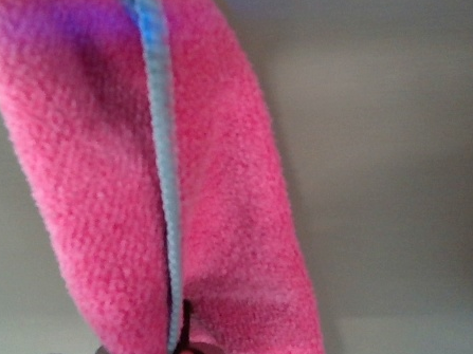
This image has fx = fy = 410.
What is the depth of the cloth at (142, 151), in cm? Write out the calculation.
Physical size ≈ 6.6 cm
Edges: (32, 193), (265, 105)
Size in pixels = √((265 - 32)² + (193 - 105)²) = 249 px
Depth = focal length × physical size / size in pixels = 410 × 6.6 / 249 = 10.9 cm
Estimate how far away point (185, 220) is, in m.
0.117
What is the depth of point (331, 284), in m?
0.158
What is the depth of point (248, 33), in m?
0.113
